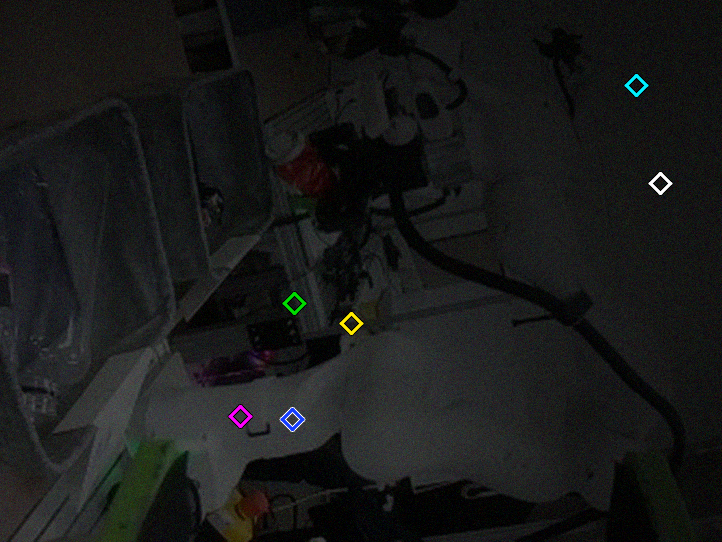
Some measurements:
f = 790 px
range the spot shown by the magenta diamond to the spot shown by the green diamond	119 cm
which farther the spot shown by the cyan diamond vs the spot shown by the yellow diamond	the spot shown by the cyan diamond
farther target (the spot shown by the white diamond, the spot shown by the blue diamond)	the spot shown by the white diamond
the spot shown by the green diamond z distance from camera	225 cm
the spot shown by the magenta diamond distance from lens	106 cm
